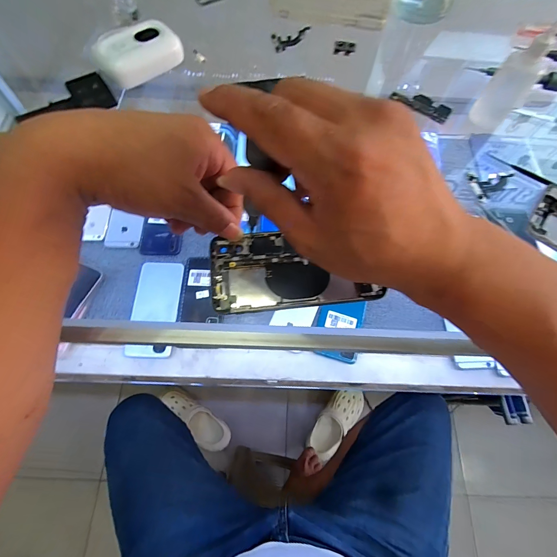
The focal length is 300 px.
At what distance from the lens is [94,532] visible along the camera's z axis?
908 millimetres

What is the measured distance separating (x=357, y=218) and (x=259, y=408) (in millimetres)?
1020

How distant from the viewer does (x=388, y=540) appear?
1.547 ft

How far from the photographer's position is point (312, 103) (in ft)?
0.452

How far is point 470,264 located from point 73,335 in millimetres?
272

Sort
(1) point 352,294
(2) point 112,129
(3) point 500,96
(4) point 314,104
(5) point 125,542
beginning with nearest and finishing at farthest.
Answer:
(4) point 314,104 → (2) point 112,129 → (1) point 352,294 → (3) point 500,96 → (5) point 125,542

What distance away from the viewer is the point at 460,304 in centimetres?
16.4

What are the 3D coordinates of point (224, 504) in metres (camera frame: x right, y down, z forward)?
(-0.092, 0.383, 0.509)

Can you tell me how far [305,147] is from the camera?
0.130 m

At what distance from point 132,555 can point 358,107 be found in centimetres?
66.4

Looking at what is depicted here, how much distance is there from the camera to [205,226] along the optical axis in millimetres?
228

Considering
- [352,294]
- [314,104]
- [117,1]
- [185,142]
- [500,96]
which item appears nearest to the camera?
[314,104]

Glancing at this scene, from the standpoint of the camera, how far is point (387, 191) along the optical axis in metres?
0.131

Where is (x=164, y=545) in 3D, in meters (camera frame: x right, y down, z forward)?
(-0.179, 0.417, 0.469)

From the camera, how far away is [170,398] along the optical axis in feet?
3.267

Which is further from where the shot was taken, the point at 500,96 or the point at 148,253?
the point at 148,253

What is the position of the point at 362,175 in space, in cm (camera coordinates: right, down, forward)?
(3.5, -4.3, 12.5)

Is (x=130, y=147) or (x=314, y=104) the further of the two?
(x=130, y=147)

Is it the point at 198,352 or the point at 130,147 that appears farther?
the point at 198,352

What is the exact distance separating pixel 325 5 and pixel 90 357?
0.617m

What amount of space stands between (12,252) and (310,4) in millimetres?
451

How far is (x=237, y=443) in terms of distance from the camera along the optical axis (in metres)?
1.002

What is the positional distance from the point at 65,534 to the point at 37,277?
3.747 ft
